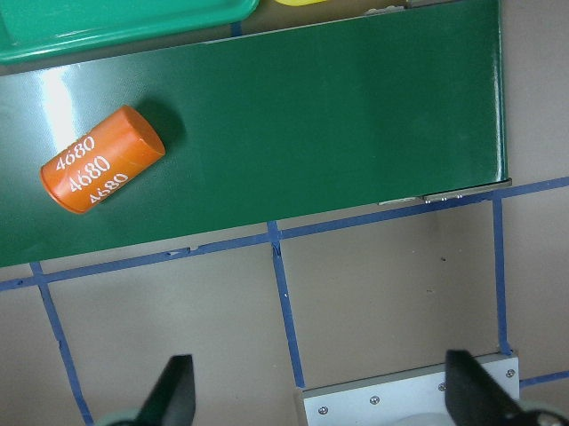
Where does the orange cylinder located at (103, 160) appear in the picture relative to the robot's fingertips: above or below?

above

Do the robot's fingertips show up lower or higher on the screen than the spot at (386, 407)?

higher

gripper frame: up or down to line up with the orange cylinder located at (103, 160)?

up

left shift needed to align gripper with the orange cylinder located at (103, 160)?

yes

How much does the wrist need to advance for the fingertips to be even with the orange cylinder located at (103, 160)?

6.2 in

